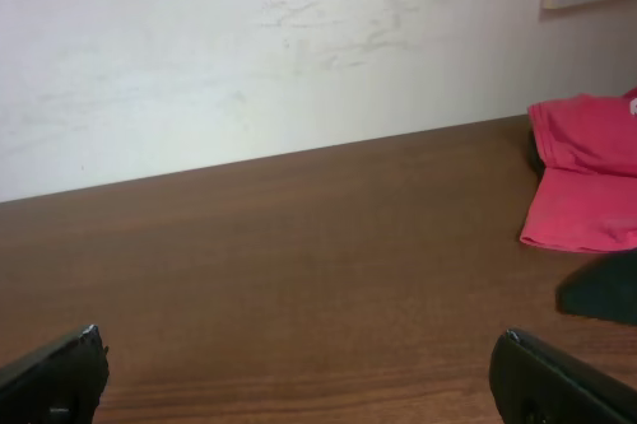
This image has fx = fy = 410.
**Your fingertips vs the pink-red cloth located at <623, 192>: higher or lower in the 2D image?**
lower

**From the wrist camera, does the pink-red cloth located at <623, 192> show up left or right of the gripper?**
right

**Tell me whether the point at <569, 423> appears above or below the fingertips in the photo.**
below

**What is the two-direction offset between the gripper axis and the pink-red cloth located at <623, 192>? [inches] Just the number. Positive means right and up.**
11.6, -3.2

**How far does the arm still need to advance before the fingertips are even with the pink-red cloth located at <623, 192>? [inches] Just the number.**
10.6

